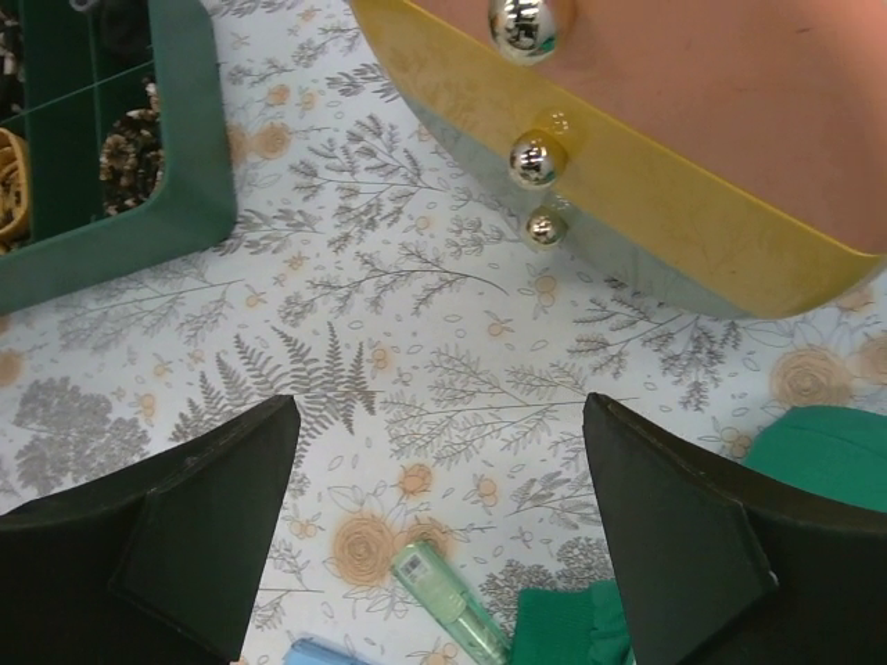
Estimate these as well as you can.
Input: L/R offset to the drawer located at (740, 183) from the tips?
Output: 85 millimeters right.
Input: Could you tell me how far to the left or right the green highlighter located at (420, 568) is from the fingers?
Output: 12 millimeters left.
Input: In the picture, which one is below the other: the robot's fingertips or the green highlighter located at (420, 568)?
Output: The green highlighter located at (420, 568).
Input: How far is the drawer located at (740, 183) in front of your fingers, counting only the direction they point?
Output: Approx. 51 millimeters.
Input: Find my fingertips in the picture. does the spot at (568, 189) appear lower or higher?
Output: Higher.
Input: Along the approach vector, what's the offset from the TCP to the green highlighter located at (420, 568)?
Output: Approx. 20 millimeters.
